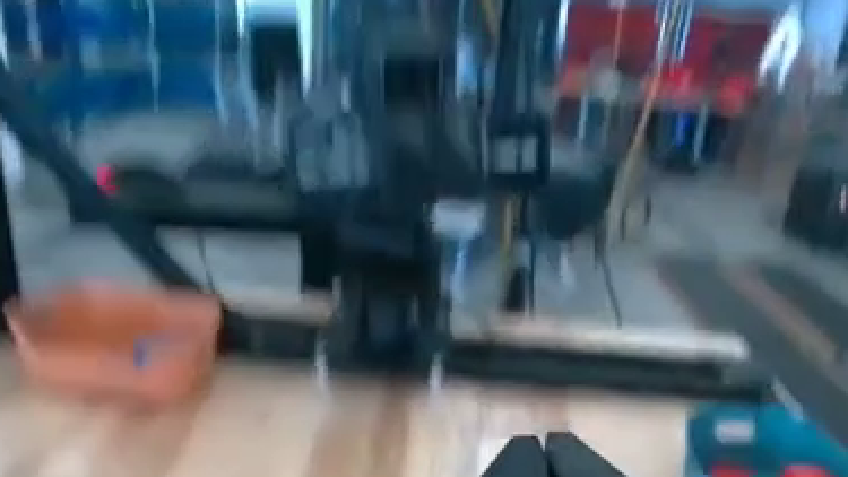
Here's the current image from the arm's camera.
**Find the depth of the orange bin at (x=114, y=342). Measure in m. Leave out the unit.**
0.627

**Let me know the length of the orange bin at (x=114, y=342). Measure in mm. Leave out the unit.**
162

